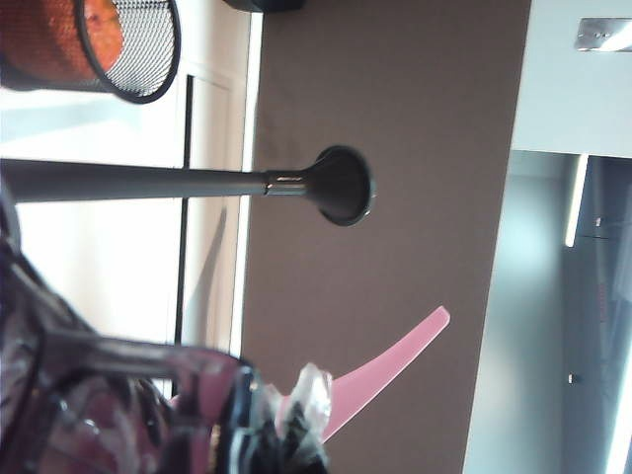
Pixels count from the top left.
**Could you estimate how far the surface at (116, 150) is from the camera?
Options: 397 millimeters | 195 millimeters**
397 millimeters

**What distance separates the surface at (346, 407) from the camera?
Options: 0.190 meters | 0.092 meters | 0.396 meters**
0.396 meters

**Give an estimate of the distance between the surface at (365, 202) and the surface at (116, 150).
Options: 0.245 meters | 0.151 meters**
0.245 meters

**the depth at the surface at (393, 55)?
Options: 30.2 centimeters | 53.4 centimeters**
53.4 centimeters

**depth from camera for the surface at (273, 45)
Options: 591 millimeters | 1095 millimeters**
591 millimeters

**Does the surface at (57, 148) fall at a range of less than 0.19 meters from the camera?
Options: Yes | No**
No

